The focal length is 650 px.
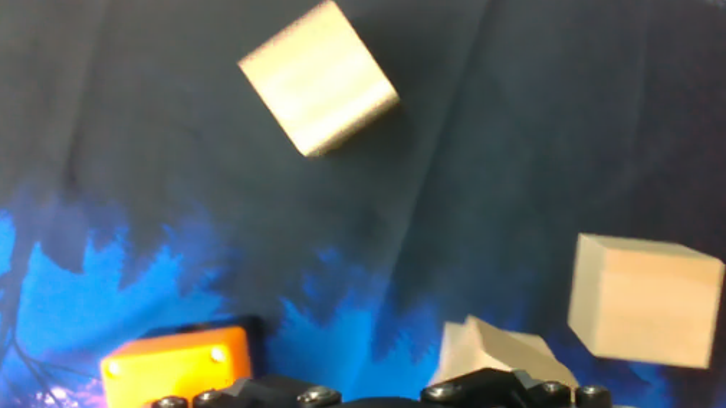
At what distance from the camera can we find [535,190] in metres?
0.398

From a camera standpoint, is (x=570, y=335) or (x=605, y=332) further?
(x=570, y=335)

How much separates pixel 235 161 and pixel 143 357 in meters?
0.127

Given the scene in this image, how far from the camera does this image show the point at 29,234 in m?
0.427

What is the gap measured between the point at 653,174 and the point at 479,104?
115mm

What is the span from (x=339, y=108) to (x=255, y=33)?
0.095 m

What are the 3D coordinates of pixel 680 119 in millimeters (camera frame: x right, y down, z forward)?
(192, -51, 386)

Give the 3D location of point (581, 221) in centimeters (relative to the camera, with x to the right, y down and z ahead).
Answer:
(13.5, 1.1, 39.7)

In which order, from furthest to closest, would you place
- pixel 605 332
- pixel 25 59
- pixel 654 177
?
1. pixel 25 59
2. pixel 654 177
3. pixel 605 332

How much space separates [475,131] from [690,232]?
146mm

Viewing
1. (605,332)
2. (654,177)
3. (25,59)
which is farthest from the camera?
(25,59)

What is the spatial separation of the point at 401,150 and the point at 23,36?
245mm

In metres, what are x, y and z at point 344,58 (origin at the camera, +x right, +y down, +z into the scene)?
(-0.010, -0.077, 0.342)

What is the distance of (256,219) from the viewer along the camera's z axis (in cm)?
41.5

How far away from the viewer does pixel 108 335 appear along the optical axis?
430mm

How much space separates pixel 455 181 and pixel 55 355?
0.281m

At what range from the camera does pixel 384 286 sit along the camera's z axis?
1.351ft

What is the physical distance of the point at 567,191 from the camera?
1.299 ft

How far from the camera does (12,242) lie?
429 mm

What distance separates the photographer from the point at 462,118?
39.7 cm

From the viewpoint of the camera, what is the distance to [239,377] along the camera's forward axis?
0.370 meters

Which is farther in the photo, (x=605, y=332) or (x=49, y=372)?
(x=49, y=372)

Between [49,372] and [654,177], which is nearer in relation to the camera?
[654,177]
